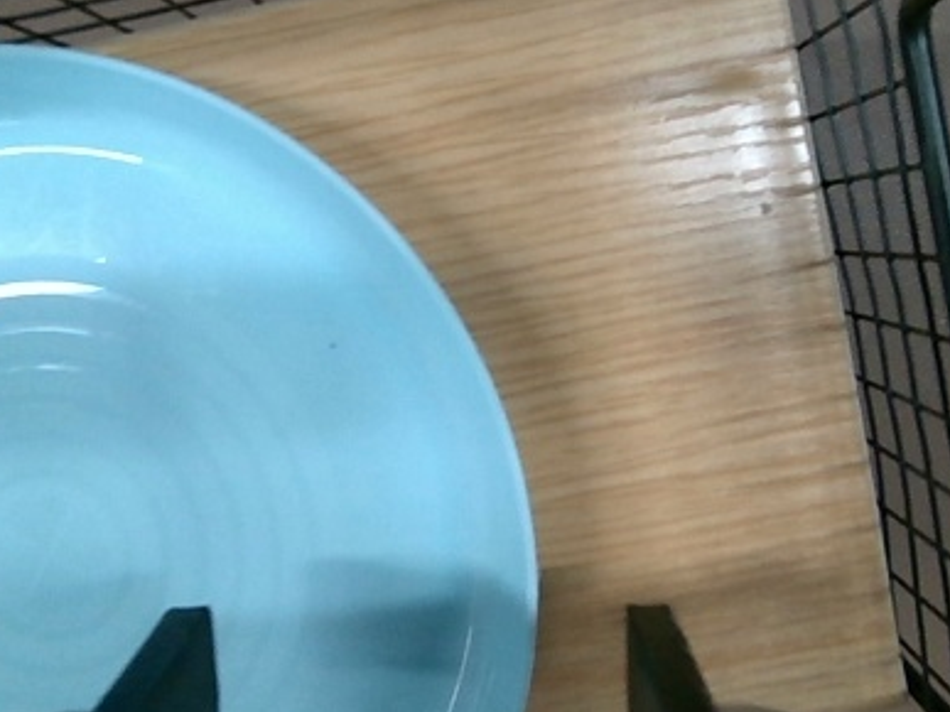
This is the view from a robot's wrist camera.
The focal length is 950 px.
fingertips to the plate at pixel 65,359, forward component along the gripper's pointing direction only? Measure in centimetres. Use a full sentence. Only counting the approach direction, the plate at pixel 65,359 is forward of the fingertip plane by 2 cm.
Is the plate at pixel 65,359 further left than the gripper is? yes
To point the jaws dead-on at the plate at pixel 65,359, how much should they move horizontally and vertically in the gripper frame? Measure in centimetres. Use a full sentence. Aligning the claw with the plate at pixel 65,359 in the gripper's own frame takes 7 cm left and 5 cm up.
